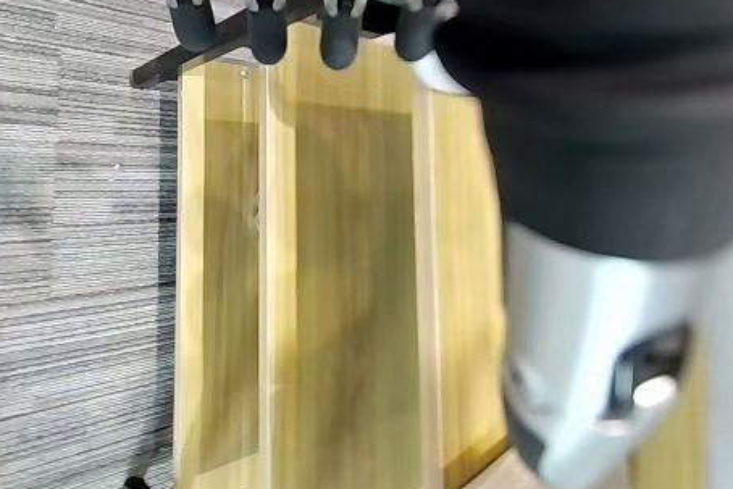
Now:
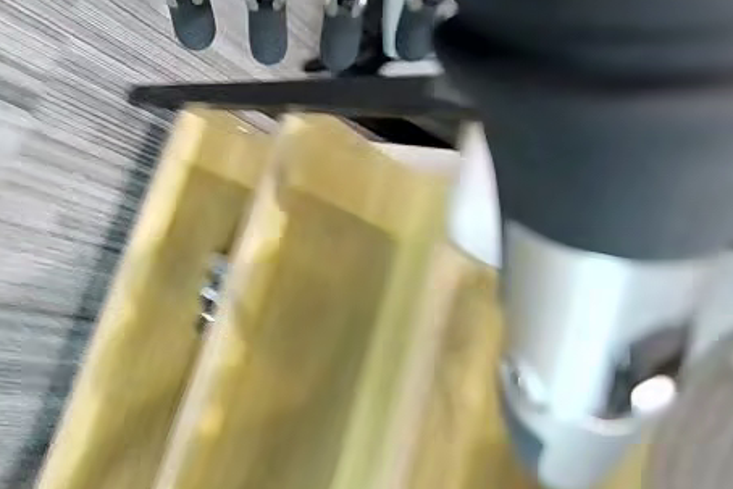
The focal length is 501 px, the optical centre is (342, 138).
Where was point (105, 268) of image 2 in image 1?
[168, 237]
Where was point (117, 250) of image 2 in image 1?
[171, 219]
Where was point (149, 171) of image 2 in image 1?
[174, 142]
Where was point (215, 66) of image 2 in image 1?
hidden
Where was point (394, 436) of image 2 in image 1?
[417, 268]
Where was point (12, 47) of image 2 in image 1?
[16, 77]
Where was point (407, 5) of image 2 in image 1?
on the gripper
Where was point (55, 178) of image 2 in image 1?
[97, 178]
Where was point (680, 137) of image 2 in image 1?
on the gripper
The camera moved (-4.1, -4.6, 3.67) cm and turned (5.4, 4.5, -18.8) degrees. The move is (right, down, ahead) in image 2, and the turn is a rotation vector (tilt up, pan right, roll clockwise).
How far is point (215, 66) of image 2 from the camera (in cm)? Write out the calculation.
Match in image 1: hidden, so can't triangulate
Estimated depth: about 68.2 cm
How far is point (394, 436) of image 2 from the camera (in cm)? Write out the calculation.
Match in image 1: (417, 268)
Lens distortion: small
Without the rotation = (417, 268) rotated by (-5.4, -4.5, 18.8) degrees = (325, 330)
Shift in y = 330 - 436 = -106 px
Pixels from centre = 330 - 138 = 192 px
Depth = (focal length * move down - pixels from centre * move ahead) / shift = (501 * (-4.6) - 192 * 3.67) / (-106) = (-2304.6 - 704.64) / (-106) = -3009.24 / (-106) = 28.4 cm
